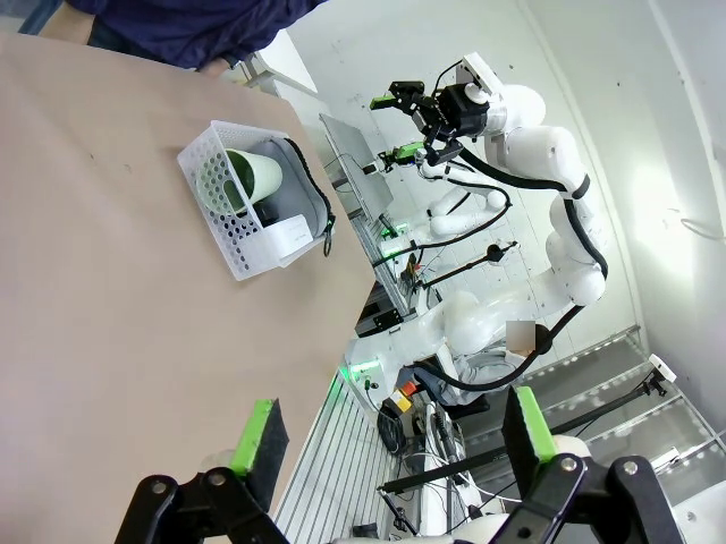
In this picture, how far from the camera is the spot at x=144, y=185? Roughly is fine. It's about 0.42 metres away.
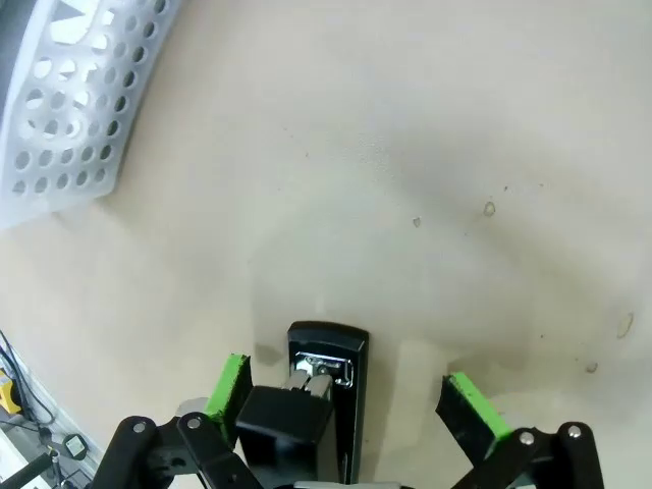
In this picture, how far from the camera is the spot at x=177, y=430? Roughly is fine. It's about 0.09 metres away.
